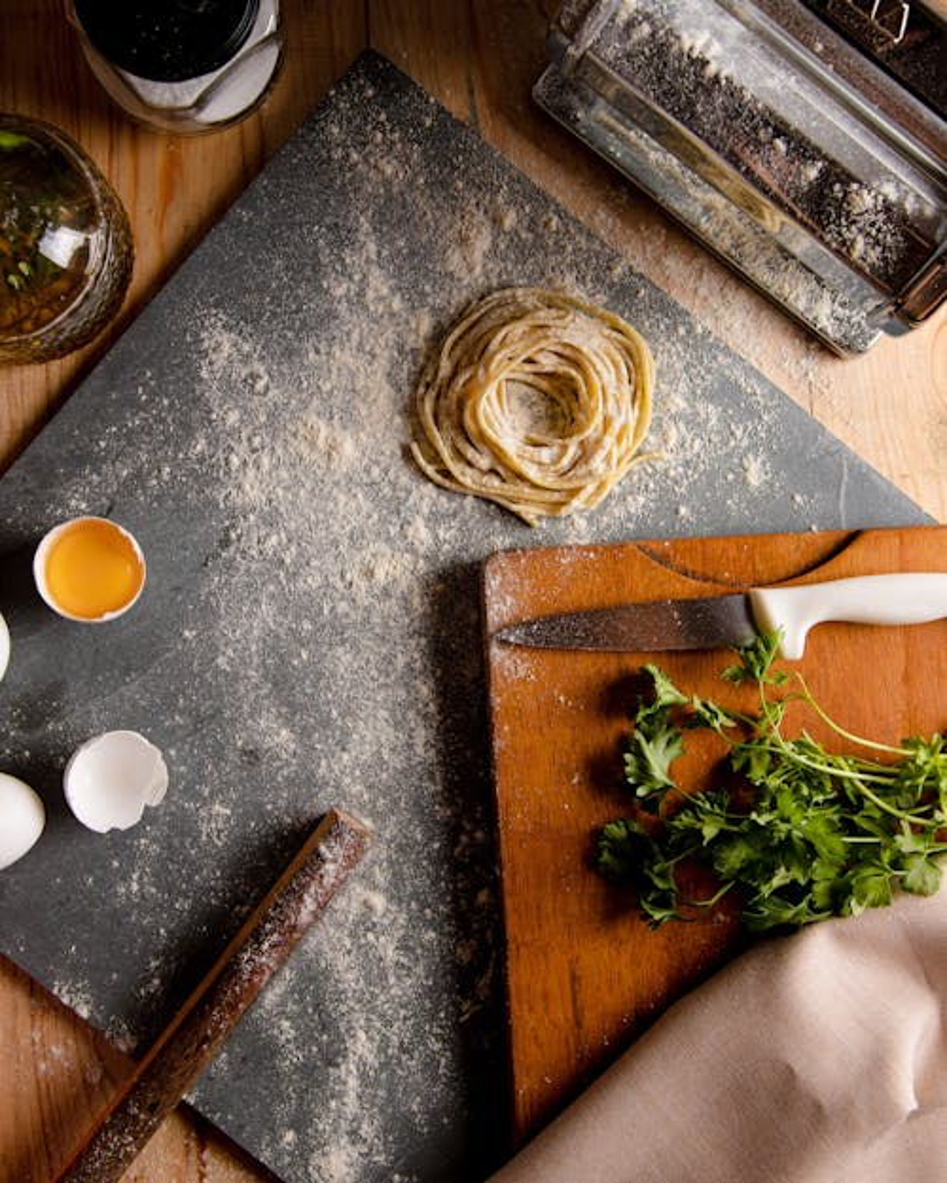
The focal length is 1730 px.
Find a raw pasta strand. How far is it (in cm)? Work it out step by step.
Location: (535, 404)
Edge pixels: (411, 451), (650, 356)
Size in the image = √((650 - 411)² + (451 - 356)²) = 257 px
Actual size ≈ 10.8 cm
Distance from the camera = focal length × actual size / size in the image = 1730 × 10.8 / 257 = 72.7 cm
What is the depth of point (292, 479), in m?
0.725
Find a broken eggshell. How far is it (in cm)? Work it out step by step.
Location: (114, 780)
Edge pixels: (72, 811), (158, 750)
Size in the image = √((158 - 72)² + (811 - 750)²) = 105 px
Actual size ≈ 4.2 cm
Distance from the camera = focal length × actual size / size in the image = 1730 × 4.2 / 105 = 69.2 cm
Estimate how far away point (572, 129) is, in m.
0.732
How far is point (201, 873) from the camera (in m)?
0.711
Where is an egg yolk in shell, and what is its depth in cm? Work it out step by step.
Location: (93, 568)
Edge pixels: (72, 614), (112, 523)
Size in the image = √((112 - 72)² + (614 - 523)²) = 99 px
Actual size ≈ 4.0 cm
Distance from the camera = focal length × actual size / size in the image = 1730 × 4.0 / 99 = 69.9 cm
